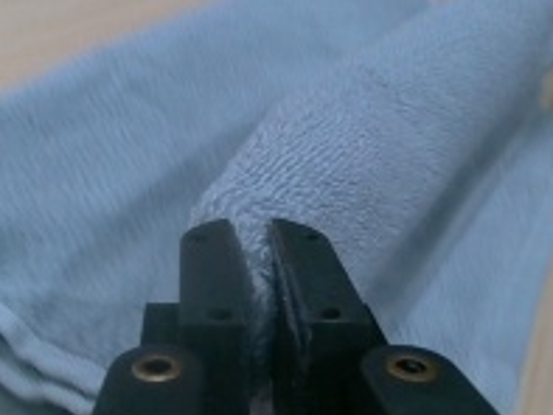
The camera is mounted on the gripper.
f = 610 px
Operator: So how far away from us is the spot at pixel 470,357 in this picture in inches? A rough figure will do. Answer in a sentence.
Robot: That's 9 inches.
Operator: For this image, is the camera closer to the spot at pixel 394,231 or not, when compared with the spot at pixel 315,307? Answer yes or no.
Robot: no
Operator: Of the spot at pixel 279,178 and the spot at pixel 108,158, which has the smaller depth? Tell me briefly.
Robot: Should be the spot at pixel 279,178.
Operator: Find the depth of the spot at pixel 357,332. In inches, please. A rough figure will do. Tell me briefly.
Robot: Around 3 inches.
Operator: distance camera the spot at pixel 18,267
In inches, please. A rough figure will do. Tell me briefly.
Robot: Maybe 7 inches.
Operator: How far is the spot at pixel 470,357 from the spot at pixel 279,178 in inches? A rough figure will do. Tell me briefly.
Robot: About 5 inches.
